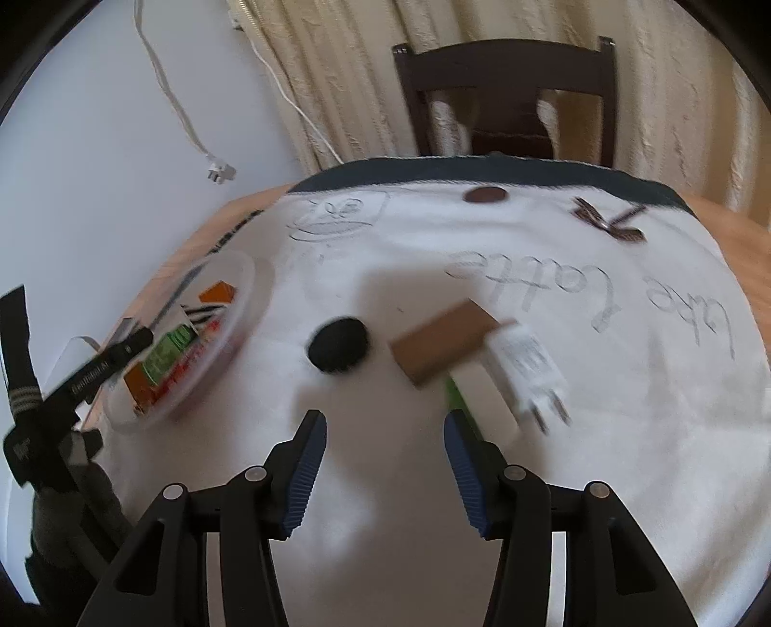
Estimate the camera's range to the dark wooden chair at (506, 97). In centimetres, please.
The depth is 35 centimetres.
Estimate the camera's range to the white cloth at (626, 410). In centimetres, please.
The depth is 12 centimetres.
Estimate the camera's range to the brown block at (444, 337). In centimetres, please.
The depth is 16 centimetres.
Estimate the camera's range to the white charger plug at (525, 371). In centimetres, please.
The depth is 13 centimetres.
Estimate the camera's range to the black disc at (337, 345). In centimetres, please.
The depth is 18 centimetres.
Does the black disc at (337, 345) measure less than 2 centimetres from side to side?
No
